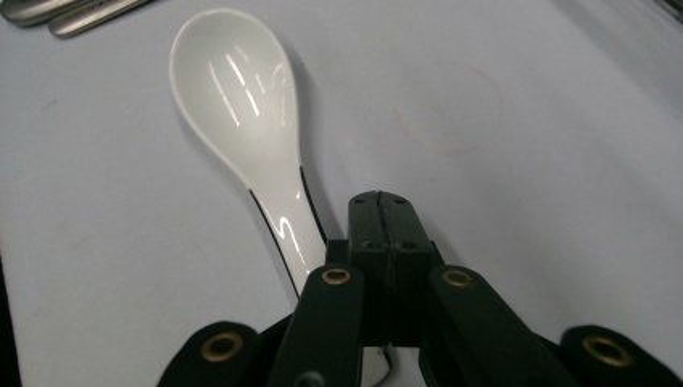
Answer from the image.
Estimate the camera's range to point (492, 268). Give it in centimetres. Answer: 10.9 centimetres
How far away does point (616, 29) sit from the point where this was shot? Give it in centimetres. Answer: 13.3 centimetres
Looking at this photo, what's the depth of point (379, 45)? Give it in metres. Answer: 0.142 metres
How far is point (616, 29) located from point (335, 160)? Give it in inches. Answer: 4.7 inches
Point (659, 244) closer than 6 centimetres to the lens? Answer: no
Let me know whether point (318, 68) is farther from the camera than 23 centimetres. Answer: no
